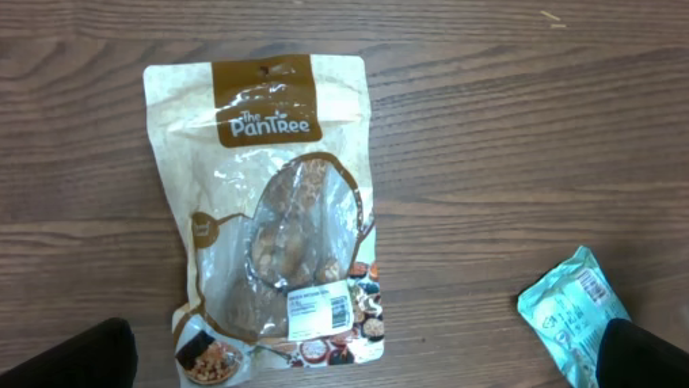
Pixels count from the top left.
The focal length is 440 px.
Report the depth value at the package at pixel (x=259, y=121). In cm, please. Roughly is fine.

30 cm

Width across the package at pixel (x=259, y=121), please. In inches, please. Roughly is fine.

5 in

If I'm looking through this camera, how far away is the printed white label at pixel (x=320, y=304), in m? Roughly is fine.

0.31 m

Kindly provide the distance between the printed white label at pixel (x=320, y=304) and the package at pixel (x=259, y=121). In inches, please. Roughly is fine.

5 in

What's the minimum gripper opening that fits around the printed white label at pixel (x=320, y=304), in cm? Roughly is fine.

5 cm

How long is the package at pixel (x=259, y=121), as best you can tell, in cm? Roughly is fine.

22 cm

